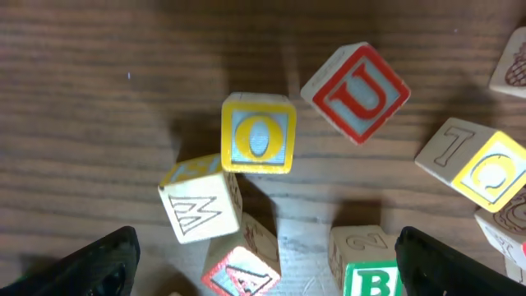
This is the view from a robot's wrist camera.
1. In a photo editor, should I drag the yellow block at column 486, row 159 left or right to bring it horizontally closer to the yellow-faced cube at column 258, row 114?
1. right
2. left
2
2. If a tool sweeps the red-lettered cube at column 242, row 270 rightward in the camera image, does the red-lettered cube at column 242, row 270 get closer to the yellow block at column 486, row 159?
1. yes
2. no
1
